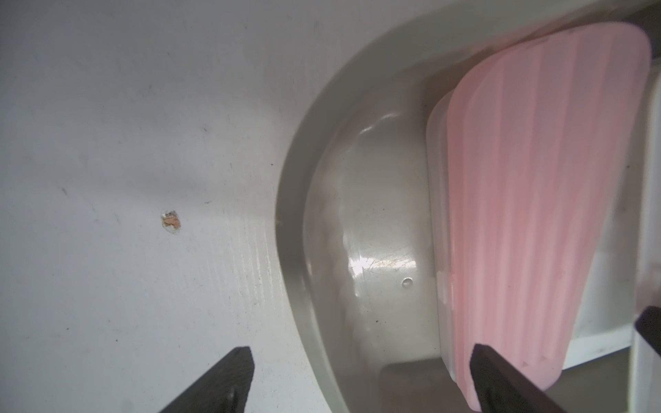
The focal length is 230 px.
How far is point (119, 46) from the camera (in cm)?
10.2
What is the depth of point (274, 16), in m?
0.105
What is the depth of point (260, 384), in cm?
18.8
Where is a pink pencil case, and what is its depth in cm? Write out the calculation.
Position in the image: (528, 214)
Edge pixels: (461, 390), (555, 33)
Apparent span = √((555 − 461)² + (390 − 33)²) = 369 px
Real span ≈ 20.5 cm
Distance = focal length × real span ÷ apparent span = 230 × 20.5 ÷ 369 = 12.8 cm
